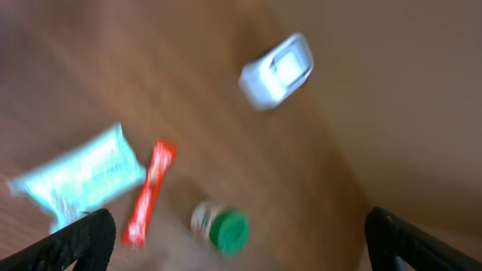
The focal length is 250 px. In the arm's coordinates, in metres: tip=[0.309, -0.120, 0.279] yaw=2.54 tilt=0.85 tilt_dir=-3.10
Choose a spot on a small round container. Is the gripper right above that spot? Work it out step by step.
Small round container: at (220, 223)
Where the gripper would land: (89, 162)
Gap right in the image ≈ 0.159 m
Gap up in the image ≈ -0.094 m
Image right, in the arm's axes = (cos(yaw), sin(yaw)) = (cos(2.54), sin(2.54)) = (-0.824, 0.566)
Image up, in the arm's axes = (-sin(yaw), cos(yaw)) = (-0.566, -0.824)
Move = gap right * image right + gap up * image up = 0.159 * (-0.824, 0.566) + (-0.094) * (-0.566, -0.824) = (-0.078, 0.167) m
New position = tip + move = (0.309, -0.120) + (-0.078, 0.167) = (0.231, 0.047) m
Distance to move = sqrt((-0.078)^2 + 0.167^2) = 0.184 m
Lined up (within 0.02 m)? 0.184 >= 0.02, so no
